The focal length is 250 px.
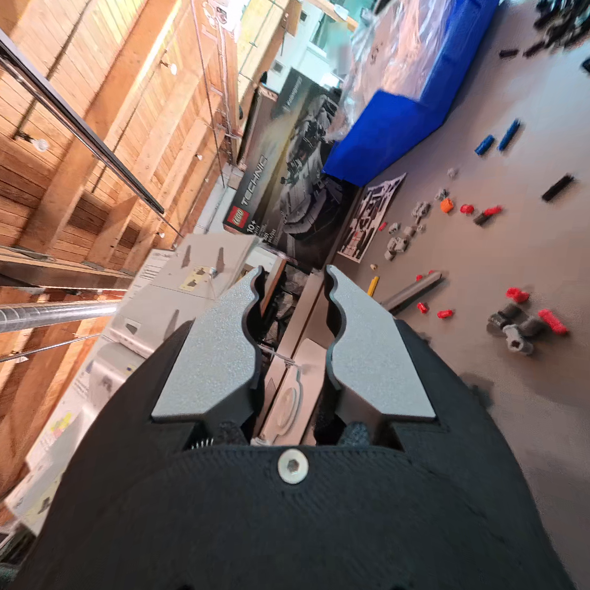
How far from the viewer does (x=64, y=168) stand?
291.1 centimetres

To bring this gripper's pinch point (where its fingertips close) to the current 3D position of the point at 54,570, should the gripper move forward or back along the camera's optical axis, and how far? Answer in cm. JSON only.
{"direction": "back", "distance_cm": 11.1}

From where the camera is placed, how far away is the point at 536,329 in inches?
5.05

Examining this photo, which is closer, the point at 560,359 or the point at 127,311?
the point at 560,359

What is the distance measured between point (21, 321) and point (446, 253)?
338.8 centimetres

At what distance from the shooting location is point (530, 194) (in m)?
0.17

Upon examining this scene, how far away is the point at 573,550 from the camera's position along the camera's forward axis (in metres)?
0.09

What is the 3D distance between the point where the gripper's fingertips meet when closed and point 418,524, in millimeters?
124

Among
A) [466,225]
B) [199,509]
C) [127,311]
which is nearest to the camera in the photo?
[199,509]

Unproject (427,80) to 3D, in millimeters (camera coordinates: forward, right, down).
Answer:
(309, 165, -268)

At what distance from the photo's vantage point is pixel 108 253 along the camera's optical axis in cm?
411.9

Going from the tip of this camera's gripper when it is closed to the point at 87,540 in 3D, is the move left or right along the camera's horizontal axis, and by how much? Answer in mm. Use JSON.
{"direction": "left", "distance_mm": 34}

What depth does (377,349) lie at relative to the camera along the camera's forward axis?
0.265ft

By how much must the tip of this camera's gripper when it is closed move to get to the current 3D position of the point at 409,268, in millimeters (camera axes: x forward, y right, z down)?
(117, 124, -13)

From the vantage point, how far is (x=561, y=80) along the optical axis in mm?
188

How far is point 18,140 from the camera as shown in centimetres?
238.8

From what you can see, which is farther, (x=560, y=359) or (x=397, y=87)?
(x=397, y=87)

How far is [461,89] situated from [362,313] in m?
0.42

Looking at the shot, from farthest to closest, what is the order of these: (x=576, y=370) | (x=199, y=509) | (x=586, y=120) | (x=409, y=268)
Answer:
(x=409, y=268)
(x=586, y=120)
(x=576, y=370)
(x=199, y=509)

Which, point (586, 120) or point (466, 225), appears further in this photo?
point (466, 225)

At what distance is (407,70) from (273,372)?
626mm

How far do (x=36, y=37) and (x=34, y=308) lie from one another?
2438mm

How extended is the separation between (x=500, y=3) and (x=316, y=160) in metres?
0.34

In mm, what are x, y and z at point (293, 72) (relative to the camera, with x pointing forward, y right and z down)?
(554, -4, -499)

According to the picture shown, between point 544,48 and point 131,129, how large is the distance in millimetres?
5025

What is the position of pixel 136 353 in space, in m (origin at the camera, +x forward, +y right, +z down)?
(0.393, -0.252, 0.093)

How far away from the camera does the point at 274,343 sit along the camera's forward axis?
468.1 centimetres
